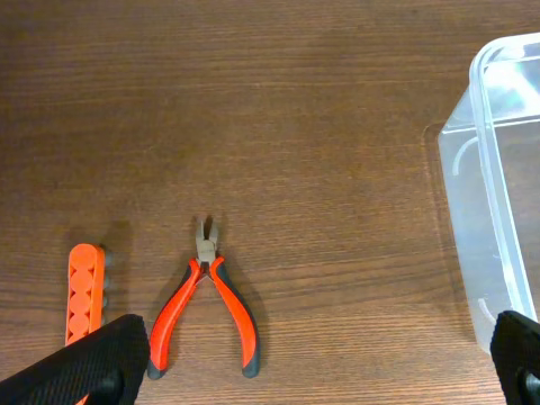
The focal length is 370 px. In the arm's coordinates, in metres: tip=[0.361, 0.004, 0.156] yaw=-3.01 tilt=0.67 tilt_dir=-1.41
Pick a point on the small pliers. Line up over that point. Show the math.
Small pliers: at (207, 263)
Where the gripper would land: (327, 301)
Gap right in the image ≈ -0.085 m
Gap up in the image ≈ 0.025 m
Image right, in the arm's axes = (cos(yaw), sin(yaw)) = (cos(-3.01), sin(-3.01)) = (-0.991, -0.131)
Image up, in the arm's axes = (-sin(yaw), cos(yaw)) = (0.131, -0.991)
Move = gap right * image right + gap up * image up = -0.085 * (-0.991, -0.131) + 0.025 * (0.131, -0.991) = (0.088, -0.014) m
Goal = tip + move = (0.361, 0.004) + (0.088, -0.014) = (0.449, -0.010) m
Length of the move = sqrt(0.088^2 + (-0.014)^2) = 0.089 m
Lined up before the move (within 0.02 m)? 0.089 >= 0.02, so no
